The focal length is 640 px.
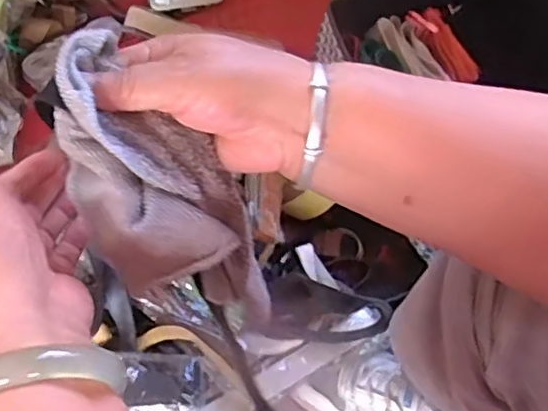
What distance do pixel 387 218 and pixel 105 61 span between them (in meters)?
0.164

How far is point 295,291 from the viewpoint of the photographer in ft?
2.191

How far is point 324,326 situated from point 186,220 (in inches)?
18.01

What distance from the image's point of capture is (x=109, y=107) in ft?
0.990

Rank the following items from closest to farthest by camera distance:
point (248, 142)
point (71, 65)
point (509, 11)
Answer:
point (71, 65)
point (248, 142)
point (509, 11)

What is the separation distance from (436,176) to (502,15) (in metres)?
0.722

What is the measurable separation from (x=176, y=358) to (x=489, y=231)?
1.397ft

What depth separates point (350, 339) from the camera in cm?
71.6

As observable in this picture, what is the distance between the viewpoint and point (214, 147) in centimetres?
33.2

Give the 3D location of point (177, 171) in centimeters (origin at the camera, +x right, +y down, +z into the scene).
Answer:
(-4.8, -1.7, 31.2)

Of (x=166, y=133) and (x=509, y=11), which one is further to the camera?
(x=509, y=11)

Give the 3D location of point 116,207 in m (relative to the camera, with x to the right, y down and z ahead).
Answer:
(-0.075, 0.001, 0.299)

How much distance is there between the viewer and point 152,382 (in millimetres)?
635

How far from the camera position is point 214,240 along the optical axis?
1.074ft

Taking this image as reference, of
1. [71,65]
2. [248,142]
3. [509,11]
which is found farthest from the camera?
[509,11]

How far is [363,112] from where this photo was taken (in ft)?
1.009

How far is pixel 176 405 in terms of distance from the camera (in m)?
0.632

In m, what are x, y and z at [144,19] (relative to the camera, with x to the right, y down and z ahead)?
(-0.207, -0.298, 0.990)

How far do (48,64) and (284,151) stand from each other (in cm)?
72.5

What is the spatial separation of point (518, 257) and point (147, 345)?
0.438 metres

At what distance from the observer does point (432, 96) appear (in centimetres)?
32.2

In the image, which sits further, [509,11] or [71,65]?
[509,11]
